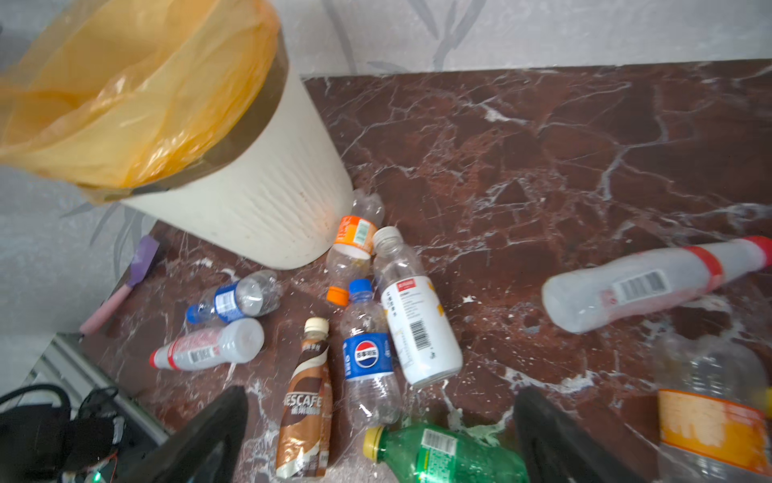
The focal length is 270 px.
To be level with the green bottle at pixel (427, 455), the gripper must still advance 8.2 centimetres.
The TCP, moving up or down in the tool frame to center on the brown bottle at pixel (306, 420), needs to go 21.4 centimetres down.
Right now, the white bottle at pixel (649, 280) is 30.1 centimetres from the gripper tips.
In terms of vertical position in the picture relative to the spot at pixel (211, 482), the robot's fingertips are further up.
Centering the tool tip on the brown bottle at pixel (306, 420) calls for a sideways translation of 8.0 centimetres to the left.
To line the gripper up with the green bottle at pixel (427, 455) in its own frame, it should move 4.6 centimetres to the right and 19.1 centimetres down.
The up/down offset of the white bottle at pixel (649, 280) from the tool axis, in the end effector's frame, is 5.5 centimetres down.
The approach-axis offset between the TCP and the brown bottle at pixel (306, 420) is 12.7 centimetres.
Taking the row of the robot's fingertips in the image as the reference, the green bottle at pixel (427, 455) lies below it.
